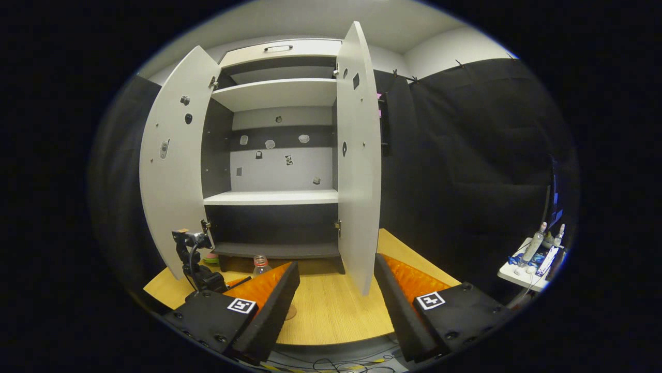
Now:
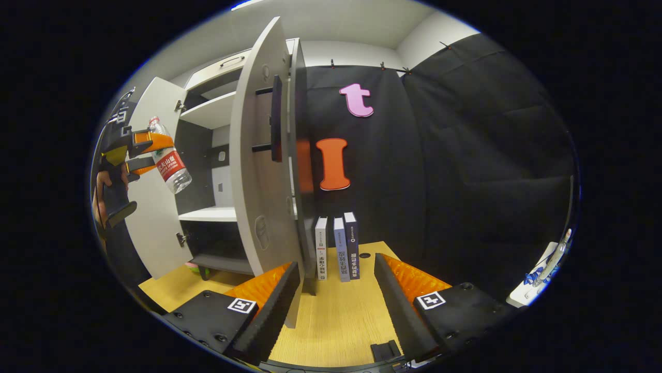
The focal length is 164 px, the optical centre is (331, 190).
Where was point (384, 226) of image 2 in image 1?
[384, 215]
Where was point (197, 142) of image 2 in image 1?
[222, 123]
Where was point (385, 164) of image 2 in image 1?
[390, 161]
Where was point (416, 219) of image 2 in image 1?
[411, 210]
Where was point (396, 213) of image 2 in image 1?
[395, 203]
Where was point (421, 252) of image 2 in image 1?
[413, 239]
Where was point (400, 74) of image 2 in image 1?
[408, 82]
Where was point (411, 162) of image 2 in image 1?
[411, 161]
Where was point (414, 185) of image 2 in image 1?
[411, 180]
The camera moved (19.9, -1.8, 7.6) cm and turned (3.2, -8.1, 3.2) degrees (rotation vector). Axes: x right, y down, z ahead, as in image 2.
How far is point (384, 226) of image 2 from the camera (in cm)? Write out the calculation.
Same point in image 1: (384, 215)
Lens distortion: too large to triangulate
Depth ≈ 87.1 cm
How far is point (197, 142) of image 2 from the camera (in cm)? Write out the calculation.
Same point in image 1: (222, 123)
Lens distortion: too large to triangulate
Depth ≈ 53.5 cm
